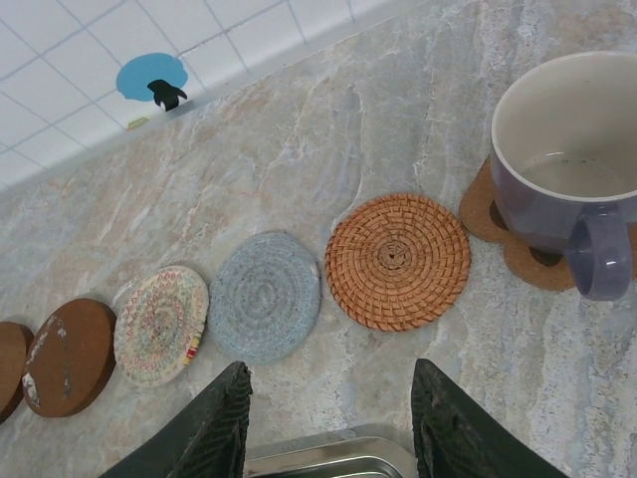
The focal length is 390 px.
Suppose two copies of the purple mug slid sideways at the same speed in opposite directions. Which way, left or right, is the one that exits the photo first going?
right
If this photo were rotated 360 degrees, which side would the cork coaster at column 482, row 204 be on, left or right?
right
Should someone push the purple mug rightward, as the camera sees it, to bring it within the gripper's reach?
no
